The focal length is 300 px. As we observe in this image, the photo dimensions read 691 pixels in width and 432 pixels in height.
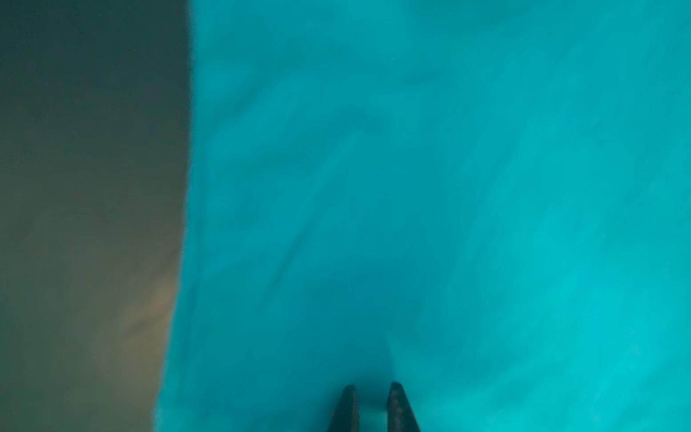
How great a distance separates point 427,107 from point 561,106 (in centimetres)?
4.3

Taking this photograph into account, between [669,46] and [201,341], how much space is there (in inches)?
6.51

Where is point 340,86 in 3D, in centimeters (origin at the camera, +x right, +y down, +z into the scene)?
(-0.1, -3.3, 8.0)

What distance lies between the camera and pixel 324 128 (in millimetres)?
82

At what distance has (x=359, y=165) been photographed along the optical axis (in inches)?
3.29

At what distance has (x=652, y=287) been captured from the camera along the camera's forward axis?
0.096 m

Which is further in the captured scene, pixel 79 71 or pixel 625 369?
pixel 625 369

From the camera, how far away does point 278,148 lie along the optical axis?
82 mm

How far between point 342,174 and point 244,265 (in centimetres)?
3.6

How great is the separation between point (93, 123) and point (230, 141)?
3.4 cm

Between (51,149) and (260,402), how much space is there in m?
0.084

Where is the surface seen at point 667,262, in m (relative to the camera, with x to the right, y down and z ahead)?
(0.114, 0.016, 0.095)

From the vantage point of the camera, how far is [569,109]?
0.278ft

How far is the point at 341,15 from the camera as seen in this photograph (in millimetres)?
77

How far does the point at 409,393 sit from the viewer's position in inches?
3.80

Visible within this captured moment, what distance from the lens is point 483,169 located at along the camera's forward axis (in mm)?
86

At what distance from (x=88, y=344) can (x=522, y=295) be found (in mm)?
129

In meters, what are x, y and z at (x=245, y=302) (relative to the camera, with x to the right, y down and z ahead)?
(-0.027, 0.023, 0.089)

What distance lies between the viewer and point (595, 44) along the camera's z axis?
82 millimetres
